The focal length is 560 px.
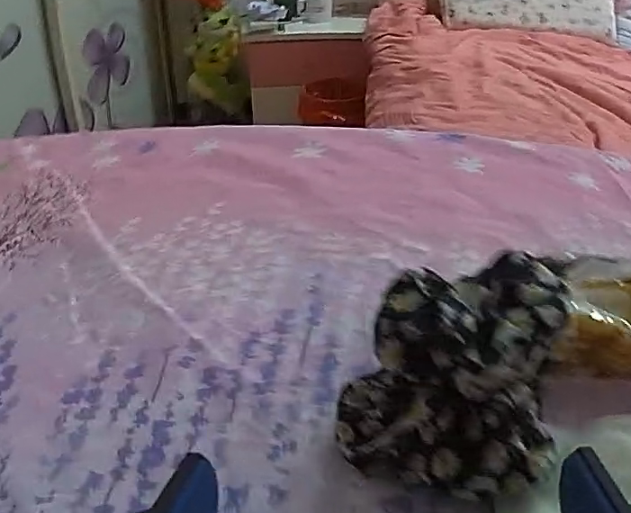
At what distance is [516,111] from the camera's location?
1144 mm

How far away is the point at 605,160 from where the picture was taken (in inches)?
14.57

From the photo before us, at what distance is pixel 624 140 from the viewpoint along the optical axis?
1.053 m

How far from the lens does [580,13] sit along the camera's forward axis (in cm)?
170.4

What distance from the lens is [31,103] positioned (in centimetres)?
132.6

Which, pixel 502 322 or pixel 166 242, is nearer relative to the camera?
pixel 502 322

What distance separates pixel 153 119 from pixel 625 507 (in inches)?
90.94

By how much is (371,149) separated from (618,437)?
0.887ft

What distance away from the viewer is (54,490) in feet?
0.574

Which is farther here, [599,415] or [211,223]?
[211,223]

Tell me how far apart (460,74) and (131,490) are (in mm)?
1331

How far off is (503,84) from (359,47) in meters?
0.666

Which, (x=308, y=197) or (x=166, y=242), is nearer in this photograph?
(x=166, y=242)

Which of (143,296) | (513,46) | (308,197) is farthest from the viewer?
(513,46)

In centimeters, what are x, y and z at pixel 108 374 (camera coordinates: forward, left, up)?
(22.1, 8.9, -4.8)

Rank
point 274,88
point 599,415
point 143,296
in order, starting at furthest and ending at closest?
1. point 274,88
2. point 143,296
3. point 599,415

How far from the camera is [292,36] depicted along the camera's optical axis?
1820 mm

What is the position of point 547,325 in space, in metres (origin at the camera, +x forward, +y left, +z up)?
(0.150, -0.067, -0.019)

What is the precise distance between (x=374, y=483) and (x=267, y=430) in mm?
45

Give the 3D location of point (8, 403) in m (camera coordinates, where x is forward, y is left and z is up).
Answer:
(0.209, 0.136, -0.059)

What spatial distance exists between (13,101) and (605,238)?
4.615ft

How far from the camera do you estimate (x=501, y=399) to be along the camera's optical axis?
0.521 ft

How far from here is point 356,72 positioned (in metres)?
1.843
